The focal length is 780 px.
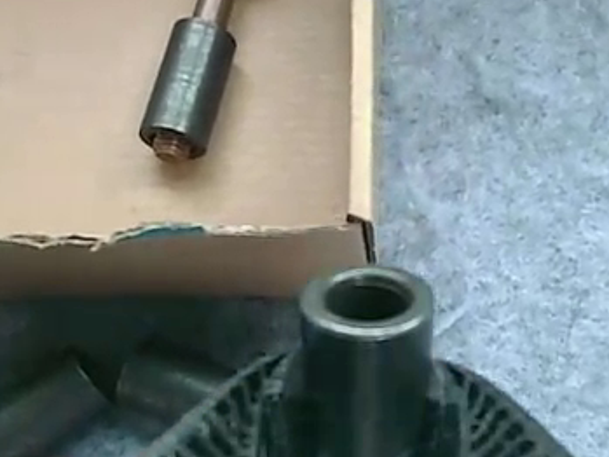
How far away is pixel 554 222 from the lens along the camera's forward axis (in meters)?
0.204

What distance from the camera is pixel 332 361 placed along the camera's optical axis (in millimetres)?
99

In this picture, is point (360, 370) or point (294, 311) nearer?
point (360, 370)

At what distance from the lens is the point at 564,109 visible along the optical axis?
0.706 ft

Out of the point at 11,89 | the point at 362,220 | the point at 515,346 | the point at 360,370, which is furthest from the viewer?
the point at 11,89

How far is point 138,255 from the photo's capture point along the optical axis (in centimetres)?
17.3

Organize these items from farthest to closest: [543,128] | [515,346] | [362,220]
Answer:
1. [543,128]
2. [515,346]
3. [362,220]

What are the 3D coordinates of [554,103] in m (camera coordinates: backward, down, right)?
(-0.216, -0.036, 0.070)

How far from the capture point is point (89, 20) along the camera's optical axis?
24.3 cm

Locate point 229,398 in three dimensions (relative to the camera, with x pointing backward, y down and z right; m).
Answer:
(-0.107, 0.023, -0.010)

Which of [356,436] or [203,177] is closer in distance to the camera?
[356,436]

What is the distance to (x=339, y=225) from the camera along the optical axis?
15.8 centimetres

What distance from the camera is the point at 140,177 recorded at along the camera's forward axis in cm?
22.3

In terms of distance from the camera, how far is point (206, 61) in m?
0.214

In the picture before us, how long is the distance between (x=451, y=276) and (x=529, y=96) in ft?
0.192

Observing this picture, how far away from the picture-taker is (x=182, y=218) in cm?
21.7

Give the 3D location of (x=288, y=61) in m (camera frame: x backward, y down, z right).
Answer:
(-0.231, -0.048, -0.004)

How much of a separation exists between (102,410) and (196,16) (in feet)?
0.349

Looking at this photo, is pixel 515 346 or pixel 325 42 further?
pixel 325 42

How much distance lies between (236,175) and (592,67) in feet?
0.348

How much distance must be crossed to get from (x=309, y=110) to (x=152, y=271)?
0.068 metres

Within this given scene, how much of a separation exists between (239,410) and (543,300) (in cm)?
11.5
